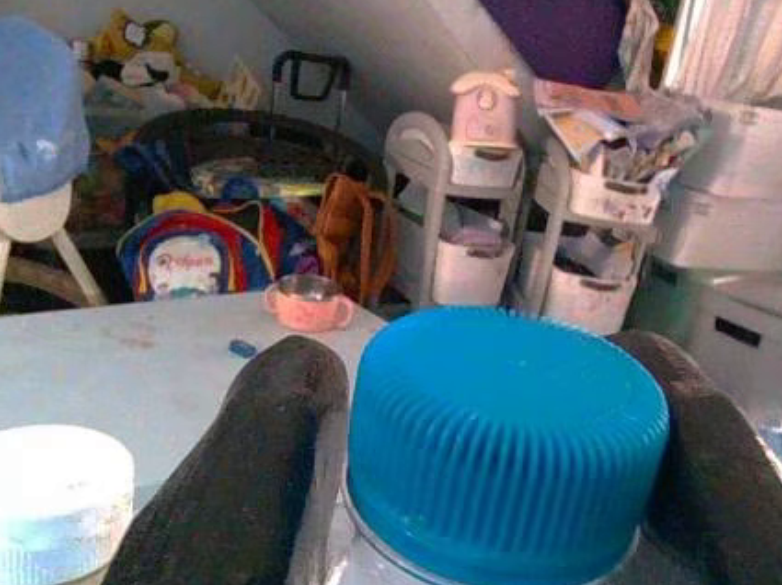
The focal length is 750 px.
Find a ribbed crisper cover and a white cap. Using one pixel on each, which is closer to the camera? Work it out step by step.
Ribbed crisper cover: pixel (508, 440), depth ≈ 6.4 cm
White cap: pixel (34, 497), depth ≈ 15.3 cm
Depths: 6.4 < 15.3
Closer: ribbed crisper cover
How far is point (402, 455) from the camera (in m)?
0.068
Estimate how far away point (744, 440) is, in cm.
7.2
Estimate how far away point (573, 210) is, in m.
1.531
